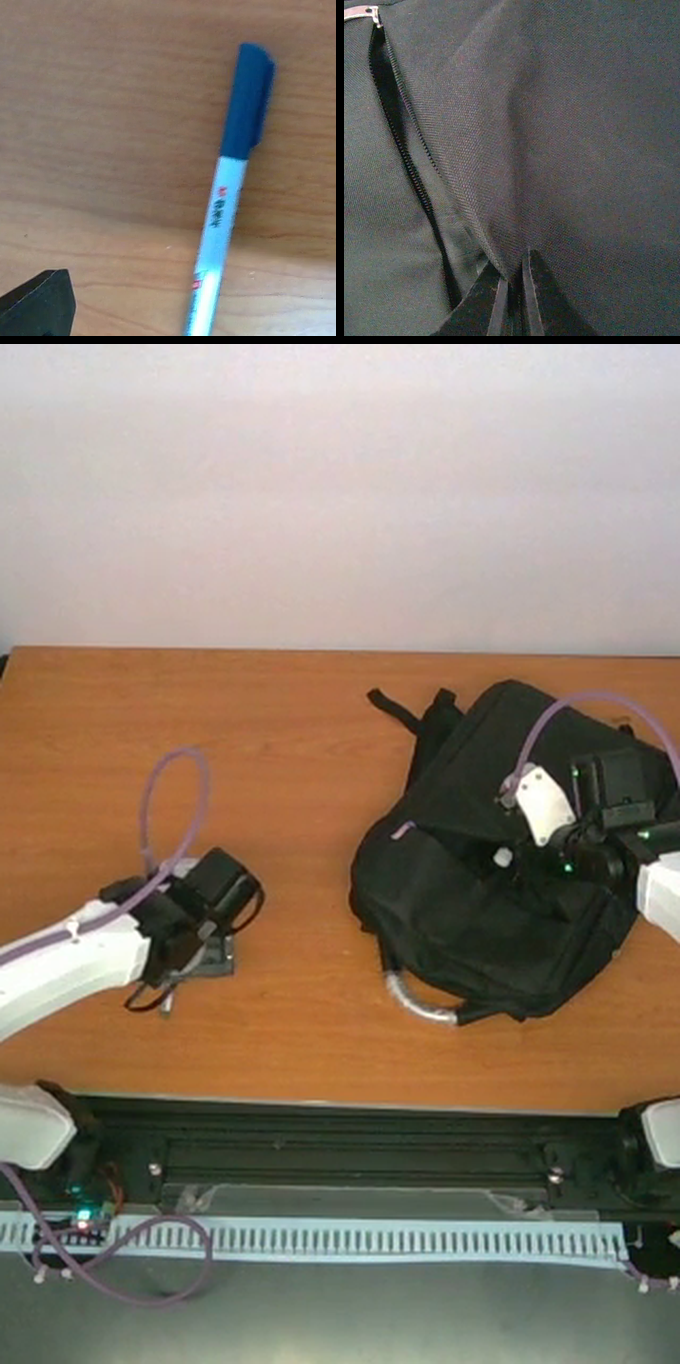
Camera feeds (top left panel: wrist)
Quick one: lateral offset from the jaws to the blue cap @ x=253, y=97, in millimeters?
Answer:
Right: 12mm.
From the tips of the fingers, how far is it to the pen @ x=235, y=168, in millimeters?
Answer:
Approx. 50mm.
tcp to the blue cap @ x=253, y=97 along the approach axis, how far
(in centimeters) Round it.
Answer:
Approx. 6cm.
